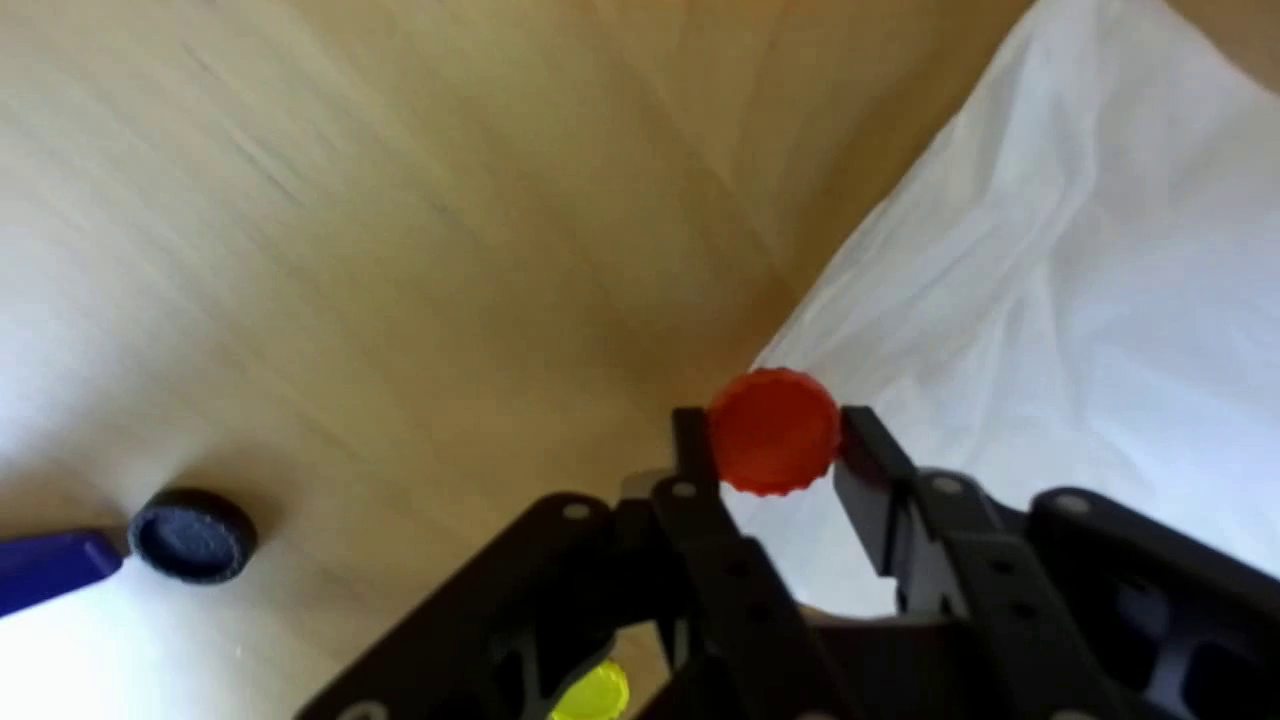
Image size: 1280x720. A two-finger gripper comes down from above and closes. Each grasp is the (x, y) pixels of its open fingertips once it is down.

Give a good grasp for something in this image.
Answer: [[103, 485], [288, 571]]

